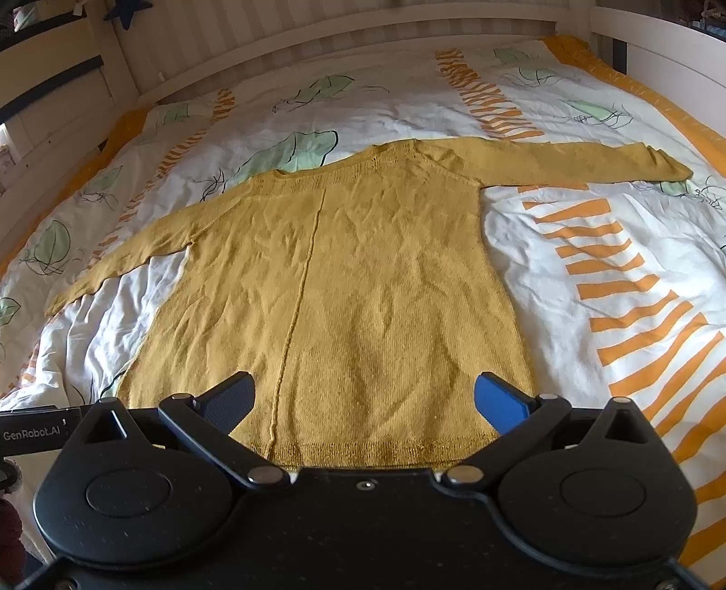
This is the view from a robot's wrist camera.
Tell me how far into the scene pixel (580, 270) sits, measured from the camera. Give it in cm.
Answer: 26.1 cm.
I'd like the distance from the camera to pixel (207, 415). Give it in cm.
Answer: That's 9.2 cm.
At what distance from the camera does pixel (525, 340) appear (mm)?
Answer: That's 226 mm.
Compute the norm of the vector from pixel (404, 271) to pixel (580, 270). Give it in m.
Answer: Best guess: 0.164 m.
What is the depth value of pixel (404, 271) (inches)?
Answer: Its depth is about 12.0 in.
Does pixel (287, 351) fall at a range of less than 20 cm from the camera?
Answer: no
